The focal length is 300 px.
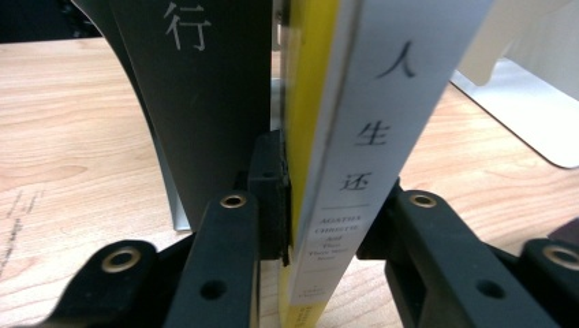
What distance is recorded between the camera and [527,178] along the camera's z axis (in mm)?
187

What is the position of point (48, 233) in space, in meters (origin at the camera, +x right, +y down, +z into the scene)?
(-0.123, 0.035, 0.149)

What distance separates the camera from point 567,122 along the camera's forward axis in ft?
0.740

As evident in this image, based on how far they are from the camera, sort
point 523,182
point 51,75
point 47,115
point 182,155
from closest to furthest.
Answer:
point 182,155, point 523,182, point 47,115, point 51,75

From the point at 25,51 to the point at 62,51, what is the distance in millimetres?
32

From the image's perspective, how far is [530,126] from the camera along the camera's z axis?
0.220 metres

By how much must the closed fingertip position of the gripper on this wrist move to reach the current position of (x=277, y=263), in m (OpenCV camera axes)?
(-0.015, 0.045, 0.029)

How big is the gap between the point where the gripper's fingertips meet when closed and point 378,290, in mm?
69

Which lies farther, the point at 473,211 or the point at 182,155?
the point at 473,211

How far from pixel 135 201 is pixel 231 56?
12.4 cm

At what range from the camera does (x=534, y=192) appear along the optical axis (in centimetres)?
17.9

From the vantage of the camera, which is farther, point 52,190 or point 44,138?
point 44,138

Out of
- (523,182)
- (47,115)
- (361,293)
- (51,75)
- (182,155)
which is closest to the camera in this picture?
(182,155)

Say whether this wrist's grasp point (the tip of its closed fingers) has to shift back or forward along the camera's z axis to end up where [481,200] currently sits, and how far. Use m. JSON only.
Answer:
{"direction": "forward", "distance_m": 0.062}

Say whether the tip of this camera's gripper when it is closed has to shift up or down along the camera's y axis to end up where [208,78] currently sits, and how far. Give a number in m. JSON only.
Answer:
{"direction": "up", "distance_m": 0.025}

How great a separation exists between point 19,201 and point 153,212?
0.246 feet

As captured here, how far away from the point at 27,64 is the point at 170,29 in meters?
0.282

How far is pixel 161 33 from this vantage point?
6.9 centimetres

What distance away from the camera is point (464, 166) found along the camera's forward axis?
0.631 feet

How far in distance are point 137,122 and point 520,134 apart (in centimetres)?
27.7

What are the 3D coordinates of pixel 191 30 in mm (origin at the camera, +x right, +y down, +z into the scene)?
(-23, -31, 69)

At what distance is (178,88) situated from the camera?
0.080m

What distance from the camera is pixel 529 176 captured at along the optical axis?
188 millimetres

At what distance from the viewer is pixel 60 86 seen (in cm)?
23.8

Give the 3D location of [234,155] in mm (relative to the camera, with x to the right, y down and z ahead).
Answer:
(-18, -3, 98)

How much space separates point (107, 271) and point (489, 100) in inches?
11.09

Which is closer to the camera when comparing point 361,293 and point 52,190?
point 361,293
